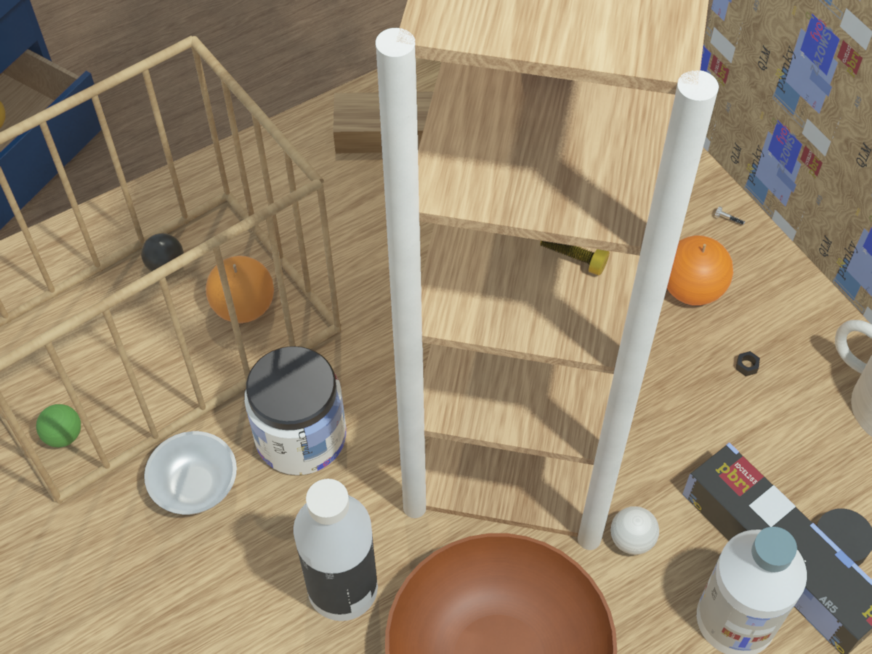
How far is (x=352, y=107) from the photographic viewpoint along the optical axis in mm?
1325

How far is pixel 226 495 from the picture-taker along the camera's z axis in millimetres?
1107

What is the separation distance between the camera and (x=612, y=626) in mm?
1022

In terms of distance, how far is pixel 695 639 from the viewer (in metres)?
1.064

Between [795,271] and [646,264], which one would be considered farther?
[795,271]

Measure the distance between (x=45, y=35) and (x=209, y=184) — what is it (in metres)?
1.505

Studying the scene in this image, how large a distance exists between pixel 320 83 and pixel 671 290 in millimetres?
1492

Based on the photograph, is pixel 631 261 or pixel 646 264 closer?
pixel 646 264

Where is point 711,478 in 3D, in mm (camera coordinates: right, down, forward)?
(230, 126, 1093)

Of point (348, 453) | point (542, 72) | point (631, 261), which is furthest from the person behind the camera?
point (348, 453)

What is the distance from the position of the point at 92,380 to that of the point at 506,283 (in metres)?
0.468

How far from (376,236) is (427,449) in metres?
0.242

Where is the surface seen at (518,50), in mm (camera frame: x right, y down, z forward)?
(41, -137, 652)

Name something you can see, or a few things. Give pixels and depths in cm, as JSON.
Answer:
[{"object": "bowl", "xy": [190, 472], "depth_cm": 114.1}, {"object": "ball", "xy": [160, 251], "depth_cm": 122.6}]

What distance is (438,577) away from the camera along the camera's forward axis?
3.497ft

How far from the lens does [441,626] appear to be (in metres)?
1.064

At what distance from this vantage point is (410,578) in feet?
3.424

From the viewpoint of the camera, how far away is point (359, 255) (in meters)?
1.269
